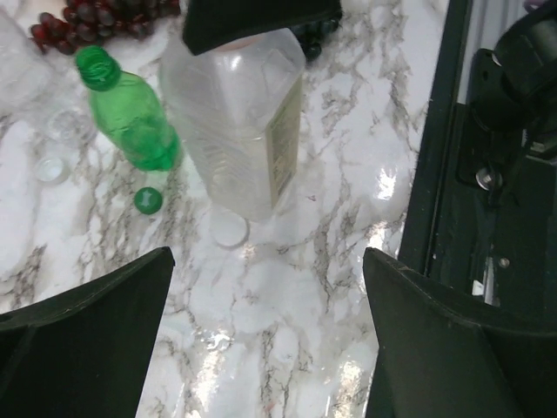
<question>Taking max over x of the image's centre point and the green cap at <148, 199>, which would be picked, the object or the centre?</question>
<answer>The centre.</answer>
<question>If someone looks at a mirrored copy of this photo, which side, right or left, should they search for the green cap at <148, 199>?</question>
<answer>Right.</answer>
